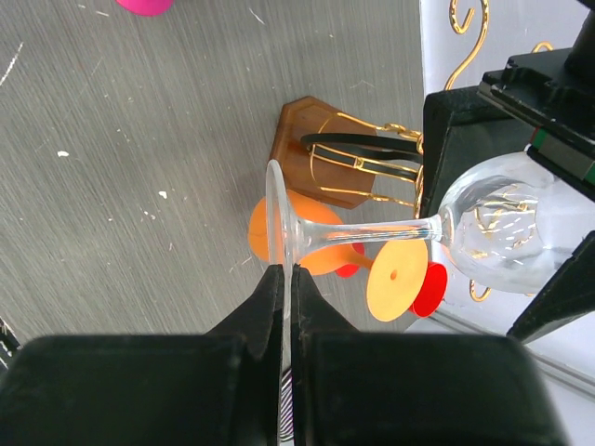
The spot at pixel column 39, row 229 is it farther from camera than the spot at pixel column 484, row 111? True or false? -> True
What's the distance from my viewpoint to the spot at pixel column 455, row 199? -> ~16.4 cm
Report the depth value at the spot at pixel column 65, row 255. -> ~37.3 cm
Give the 3D distance separating the spot at pixel column 455, row 199 and the spot at pixel column 344, row 289. -> ~51.9 cm
